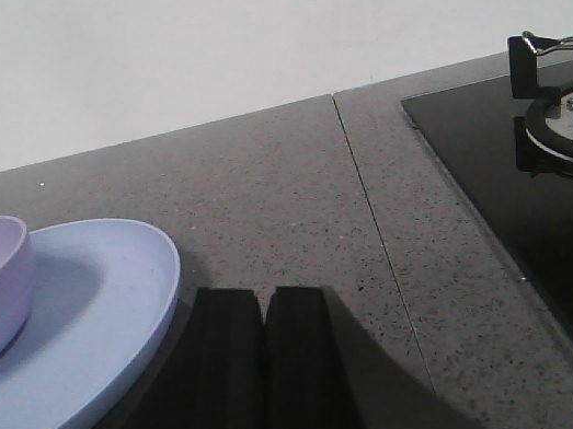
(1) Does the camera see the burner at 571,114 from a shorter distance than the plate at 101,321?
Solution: no
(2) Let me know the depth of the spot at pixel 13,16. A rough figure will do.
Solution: Relative to the camera, the spot at pixel 13,16 sits at a depth of 59 centimeters.
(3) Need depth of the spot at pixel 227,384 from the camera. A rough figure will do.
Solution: From the viewpoint of this photo, the spot at pixel 227,384 is 9 centimeters away.
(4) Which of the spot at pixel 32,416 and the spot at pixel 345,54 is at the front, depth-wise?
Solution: Between the spot at pixel 32,416 and the spot at pixel 345,54, the one that comes first in depth is the spot at pixel 32,416.
